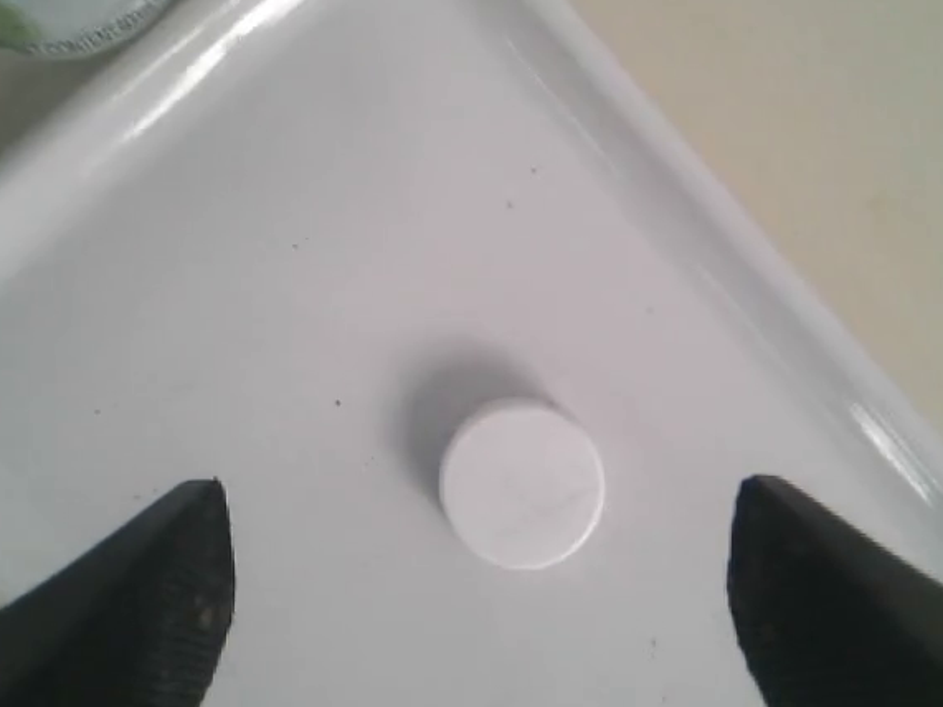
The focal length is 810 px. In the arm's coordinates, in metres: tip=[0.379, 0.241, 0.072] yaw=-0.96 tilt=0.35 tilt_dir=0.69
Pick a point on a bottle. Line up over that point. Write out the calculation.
Bottle: pixel (53, 4)
Spot straight below the gripper: (483, 444)
Gap right in the picture ≈ -0.096 m
Gap up in the picture ≈ 0.098 m
Picture right, in the arm's axes = (cos(yaw), sin(yaw)) = (cos(-0.96), sin(-0.96)) = (0.574, -0.819)
Picture up, in the arm's axes = (-sin(yaw), cos(yaw)) = (0.819, 0.574)
Move = gap right × picture right + gap up × picture up = -0.096 × (0.574, -0.819) + 0.098 × (0.819, 0.574) = (0.025, 0.135) m
Goal = tip + move = (0.379, 0.241) + (0.025, 0.135) = (0.404, 0.376) m
Length of the move = √(0.025² + 0.135²) = 0.137 m
Lined up already (within 0.02 m)? 0.137 ≥ 0.02, so no
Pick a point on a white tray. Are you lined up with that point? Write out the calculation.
White tray: pixel (369, 202)
Spot straight below the gripper: (483, 444)
Gap right in the picture ≈ -0.031 m
Gap up in the picture ≈ 0.061 m
Picture right, in the arm's axes = (cos(yaw), sin(yaw)) = (cos(-0.96), sin(-0.96)) = (0.574, -0.819)
Picture up, in the arm's axes = (-sin(yaw), cos(yaw)) = (0.819, 0.574)
Move = gap right × picture right + gap up × picture up = -0.031 × (0.574, -0.819) + 0.061 × (0.819, 0.574) = (0.032, 0.060) m
Goal = tip + move = (0.379, 0.241) + (0.032, 0.060) = (0.411, 0.301) m
Length of the move = √(0.032² + 0.060²) = 0.068 m
Lined up (within 0.02 m)? 0.068 ≥ 0.02, so no
